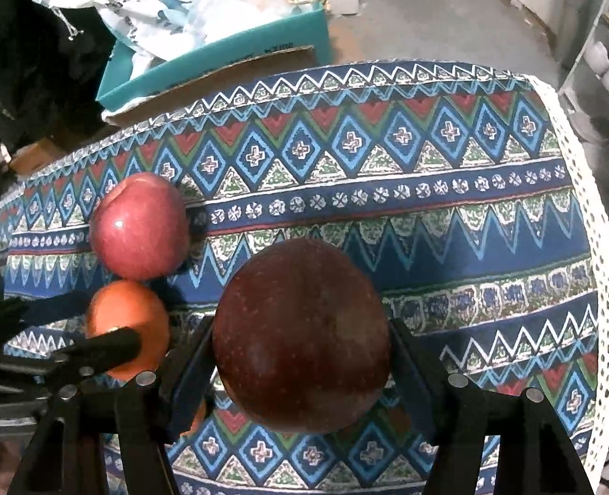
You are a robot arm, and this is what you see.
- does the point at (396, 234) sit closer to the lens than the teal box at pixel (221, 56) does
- Yep.
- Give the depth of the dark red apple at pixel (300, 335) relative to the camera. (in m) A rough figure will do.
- The camera is 0.08 m from the dark red apple at pixel (300, 335).
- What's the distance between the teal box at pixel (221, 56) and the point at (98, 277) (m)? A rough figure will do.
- I get 0.30 m.
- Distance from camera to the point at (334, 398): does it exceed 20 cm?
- Nope.
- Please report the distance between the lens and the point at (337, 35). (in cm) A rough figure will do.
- Roughly 74 cm.
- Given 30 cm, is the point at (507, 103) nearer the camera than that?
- Yep.
